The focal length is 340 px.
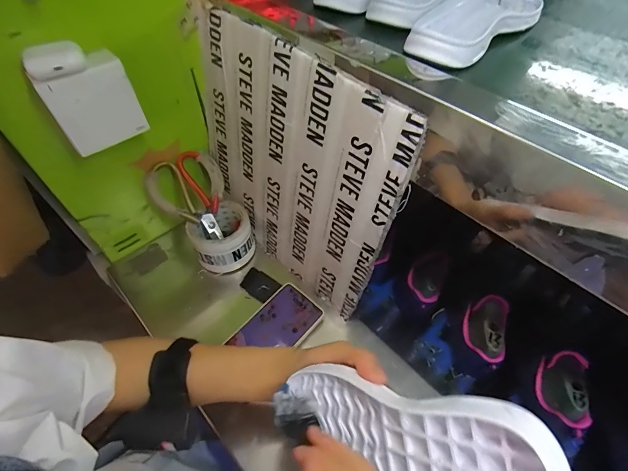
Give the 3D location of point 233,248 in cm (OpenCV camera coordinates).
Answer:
(-12.6, 2.1, 53.0)

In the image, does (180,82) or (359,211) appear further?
(180,82)

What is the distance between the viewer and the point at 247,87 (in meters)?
0.430

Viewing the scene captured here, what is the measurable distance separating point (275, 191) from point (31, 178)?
31.3 cm

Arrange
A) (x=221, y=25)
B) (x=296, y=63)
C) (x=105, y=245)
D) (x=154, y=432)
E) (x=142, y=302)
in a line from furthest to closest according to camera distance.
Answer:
1. (x=142, y=302)
2. (x=105, y=245)
3. (x=221, y=25)
4. (x=296, y=63)
5. (x=154, y=432)

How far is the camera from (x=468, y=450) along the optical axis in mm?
227

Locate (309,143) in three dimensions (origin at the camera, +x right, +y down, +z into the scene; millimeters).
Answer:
(-5, -106, 394)

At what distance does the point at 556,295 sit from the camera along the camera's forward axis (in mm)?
554

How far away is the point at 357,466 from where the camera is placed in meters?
0.243

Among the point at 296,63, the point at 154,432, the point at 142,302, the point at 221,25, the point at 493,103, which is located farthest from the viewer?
the point at 142,302

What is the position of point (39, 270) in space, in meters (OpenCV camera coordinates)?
(-0.477, 0.060, 0.590)

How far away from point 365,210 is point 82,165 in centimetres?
37.9

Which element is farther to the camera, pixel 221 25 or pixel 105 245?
pixel 105 245

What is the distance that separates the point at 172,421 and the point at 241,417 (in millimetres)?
142

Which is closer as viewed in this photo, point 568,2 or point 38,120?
point 38,120

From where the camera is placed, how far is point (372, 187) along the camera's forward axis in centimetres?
34.9

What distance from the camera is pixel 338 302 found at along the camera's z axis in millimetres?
505

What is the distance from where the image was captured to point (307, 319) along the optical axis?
0.495 m

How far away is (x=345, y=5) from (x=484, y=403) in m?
0.416

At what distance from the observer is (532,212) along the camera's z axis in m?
0.397

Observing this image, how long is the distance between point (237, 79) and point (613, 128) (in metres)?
0.394

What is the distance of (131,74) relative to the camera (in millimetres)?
433

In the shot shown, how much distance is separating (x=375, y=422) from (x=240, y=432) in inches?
9.00
